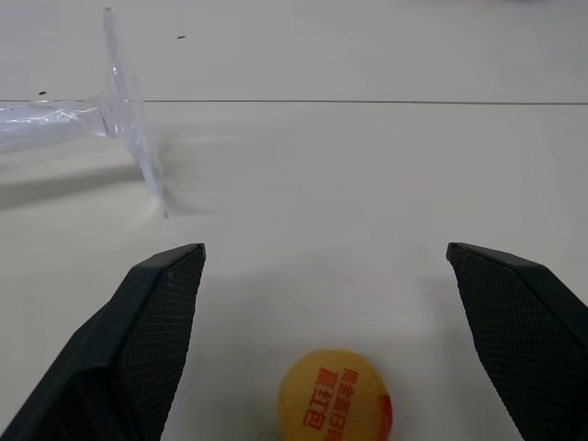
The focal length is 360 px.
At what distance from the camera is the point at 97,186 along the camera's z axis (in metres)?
0.154

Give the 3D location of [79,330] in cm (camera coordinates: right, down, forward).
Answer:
(-3.6, 1.9, 6.2)

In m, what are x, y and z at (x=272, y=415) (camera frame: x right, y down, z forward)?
(-0.005, 0.052, 0.096)

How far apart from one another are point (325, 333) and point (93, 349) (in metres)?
0.070

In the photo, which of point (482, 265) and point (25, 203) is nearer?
point (482, 265)

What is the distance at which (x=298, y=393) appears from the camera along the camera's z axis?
0.299ft

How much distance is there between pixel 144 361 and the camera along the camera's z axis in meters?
0.064

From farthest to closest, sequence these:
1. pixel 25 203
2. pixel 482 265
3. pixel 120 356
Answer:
1. pixel 25 203
2. pixel 482 265
3. pixel 120 356

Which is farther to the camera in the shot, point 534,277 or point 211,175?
point 211,175

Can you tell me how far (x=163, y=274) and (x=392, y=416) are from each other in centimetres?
7.4

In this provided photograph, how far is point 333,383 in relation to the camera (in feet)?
0.305

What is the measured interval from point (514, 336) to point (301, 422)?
0.170ft

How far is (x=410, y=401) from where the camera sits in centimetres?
10.1

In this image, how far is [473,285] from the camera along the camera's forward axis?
0.089m

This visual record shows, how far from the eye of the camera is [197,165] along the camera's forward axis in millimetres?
164

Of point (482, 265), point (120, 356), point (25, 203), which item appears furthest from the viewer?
point (25, 203)

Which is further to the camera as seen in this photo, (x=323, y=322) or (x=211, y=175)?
(x=211, y=175)

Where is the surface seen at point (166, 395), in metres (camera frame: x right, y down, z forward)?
(-0.025, 0.035, 0.072)

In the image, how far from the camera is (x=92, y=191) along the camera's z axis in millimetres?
152

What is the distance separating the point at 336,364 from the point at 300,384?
11 millimetres

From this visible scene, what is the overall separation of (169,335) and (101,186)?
10.5 centimetres

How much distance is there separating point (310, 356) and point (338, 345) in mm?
16

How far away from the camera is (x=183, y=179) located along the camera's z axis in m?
0.159
